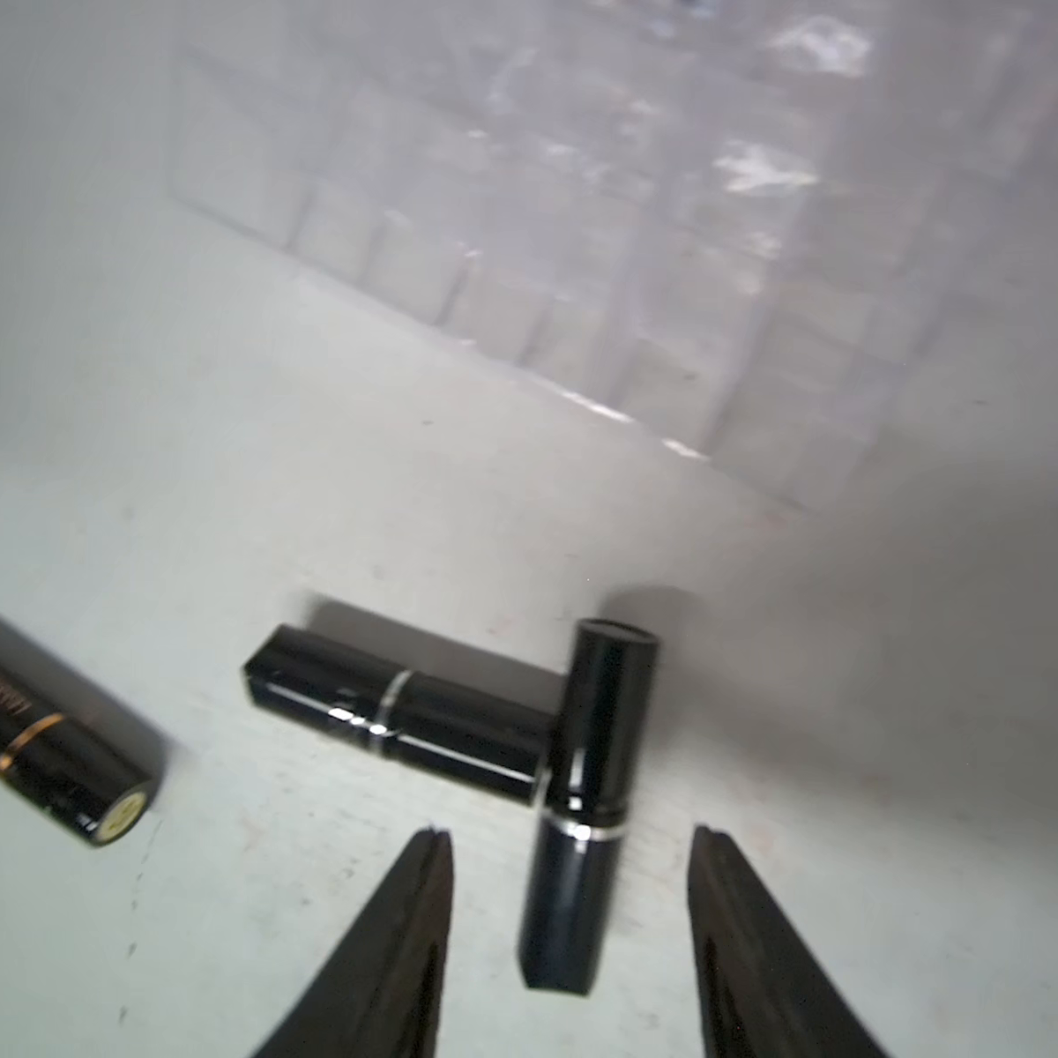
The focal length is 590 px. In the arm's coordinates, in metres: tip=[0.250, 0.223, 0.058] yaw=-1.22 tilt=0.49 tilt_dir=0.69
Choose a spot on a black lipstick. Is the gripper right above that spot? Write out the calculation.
Black lipstick: at (603, 707)
Where the gripper would land: (590, 775)
Error right in the image ≈ 0.002 m
Error up in the image ≈ 0.013 m
Image right, in the arm's axes = (cos(yaw), sin(yaw)) = (cos(-1.22), sin(-1.22)) = (0.344, -0.939)
Image up, in the arm's axes = (-sin(yaw), cos(yaw)) = (0.939, 0.344)
Move = error right × image right + error up × image up = 0.002 × (0.344, -0.939) + 0.013 × (0.939, 0.344) = (0.013, 0.003) m
Goal = tip + move = (0.250, 0.223) + (0.013, 0.003) = (0.263, 0.226) m
Distance to move = √(0.013² + 0.003²) = 0.013 m
Lined up (within 0.02 m)? 0.013 < 0.02, so yes
